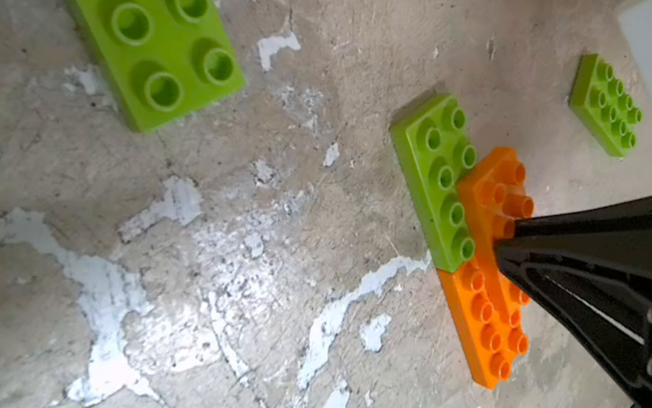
depth from camera for the spot at (578, 394)
Answer in m. No need to be exact.
Answer: 0.31 m
Quick one: how much further out is the spot at (402, 262) than the spot at (296, 48) in m? No need to be exact.
Answer: 0.04 m
Distance of the spot at (250, 157) from the lens in m? No need to be exact.
Answer: 0.16 m
Please tell me the depth of the spot at (4, 170) as seen from the camera. Answer in m. No need to be exact.
Answer: 0.12 m
Estimate the distance between the camera and the spot at (71, 28). Answer in m. No need to be exact.
Answer: 0.13 m
camera to the spot at (40, 350) distance pls
Answer in m. No need to be exact.
Answer: 0.13 m
